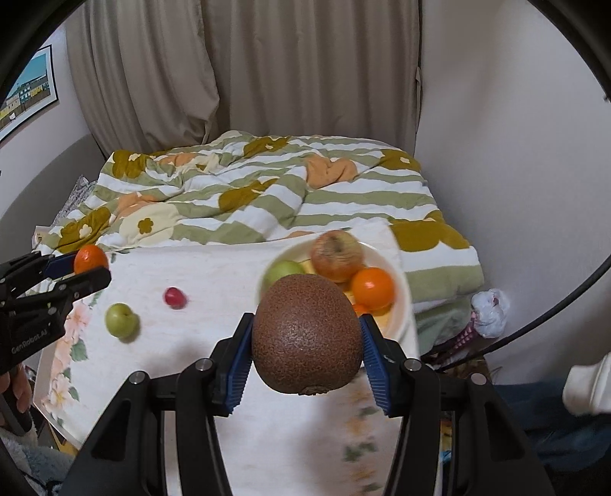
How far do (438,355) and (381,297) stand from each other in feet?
2.240

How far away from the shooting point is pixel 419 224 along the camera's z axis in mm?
551

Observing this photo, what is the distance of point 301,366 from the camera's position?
0.282ft

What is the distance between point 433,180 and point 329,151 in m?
0.539

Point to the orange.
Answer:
[91,260]

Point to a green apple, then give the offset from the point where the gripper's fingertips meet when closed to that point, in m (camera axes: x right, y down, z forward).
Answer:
(121, 320), offset (-0.273, 0.052, 0.128)

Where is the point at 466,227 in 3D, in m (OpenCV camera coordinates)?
(0.638, -0.134, 0.769)

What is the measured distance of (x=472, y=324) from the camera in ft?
1.960

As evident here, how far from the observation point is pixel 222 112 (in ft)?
3.642

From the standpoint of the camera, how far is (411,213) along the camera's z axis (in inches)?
27.77

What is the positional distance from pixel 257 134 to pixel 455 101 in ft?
3.672

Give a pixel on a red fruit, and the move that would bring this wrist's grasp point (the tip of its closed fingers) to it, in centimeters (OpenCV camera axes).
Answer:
(175, 298), offset (-19.6, 1.9, 17.8)

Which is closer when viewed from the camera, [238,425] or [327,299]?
[327,299]

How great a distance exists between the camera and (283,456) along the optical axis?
18.9cm

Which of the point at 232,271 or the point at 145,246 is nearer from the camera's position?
the point at 232,271

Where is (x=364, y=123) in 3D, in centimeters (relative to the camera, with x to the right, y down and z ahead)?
(35.0, -83.6, 121.3)

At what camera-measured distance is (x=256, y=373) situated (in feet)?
0.846

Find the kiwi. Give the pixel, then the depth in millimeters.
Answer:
(307, 334), 90 millimeters

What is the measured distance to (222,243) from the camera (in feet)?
1.897

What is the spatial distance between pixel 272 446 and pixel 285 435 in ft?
0.068
